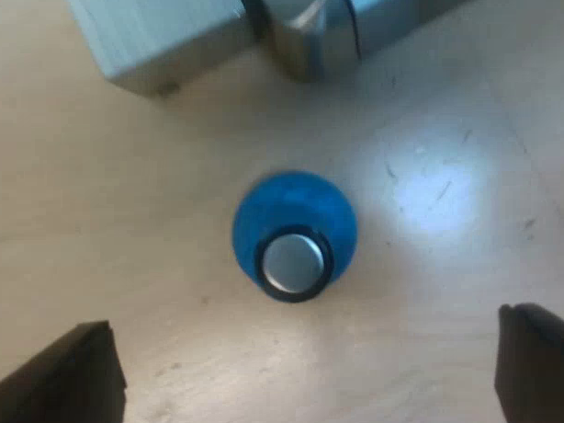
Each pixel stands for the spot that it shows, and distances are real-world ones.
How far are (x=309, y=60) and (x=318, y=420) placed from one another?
0.15 m

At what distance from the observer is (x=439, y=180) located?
0.762 ft

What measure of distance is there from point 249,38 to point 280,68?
0.02m

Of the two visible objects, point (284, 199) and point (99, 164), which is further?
point (99, 164)

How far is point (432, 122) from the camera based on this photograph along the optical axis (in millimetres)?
231

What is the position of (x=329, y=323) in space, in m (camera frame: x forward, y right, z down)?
(0.238, 0.020, 0.048)

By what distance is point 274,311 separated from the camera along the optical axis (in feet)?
0.78

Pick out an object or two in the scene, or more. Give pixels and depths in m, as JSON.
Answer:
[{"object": "blue tamper", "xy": [295, 235], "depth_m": 0.166}, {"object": "espresso machine", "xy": [171, 40], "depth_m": 0.185}, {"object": "wooden table", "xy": [446, 270], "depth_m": 0.234}]

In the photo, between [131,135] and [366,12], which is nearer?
[366,12]

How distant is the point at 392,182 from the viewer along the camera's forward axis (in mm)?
233

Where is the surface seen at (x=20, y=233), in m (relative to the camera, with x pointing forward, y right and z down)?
(0.242, -0.112, 0.009)

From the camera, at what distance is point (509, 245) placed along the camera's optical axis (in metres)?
0.23

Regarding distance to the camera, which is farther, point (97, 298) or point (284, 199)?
point (97, 298)

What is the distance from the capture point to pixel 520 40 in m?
0.23

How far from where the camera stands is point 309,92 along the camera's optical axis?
23.3cm

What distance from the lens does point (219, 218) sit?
0.24m

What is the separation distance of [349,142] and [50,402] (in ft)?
0.55
